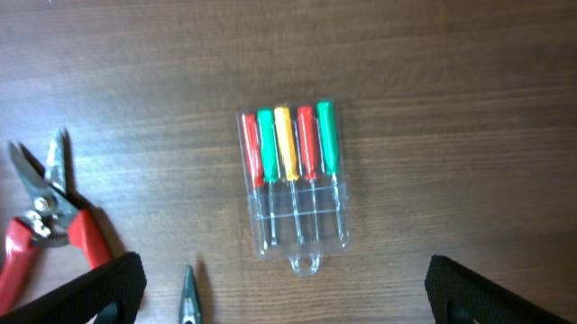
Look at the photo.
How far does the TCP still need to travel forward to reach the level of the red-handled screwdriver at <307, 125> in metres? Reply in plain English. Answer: The red-handled screwdriver at <307, 125> is 0.133 meters ahead.
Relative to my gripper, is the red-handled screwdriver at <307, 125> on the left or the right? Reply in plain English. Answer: I'd say right.
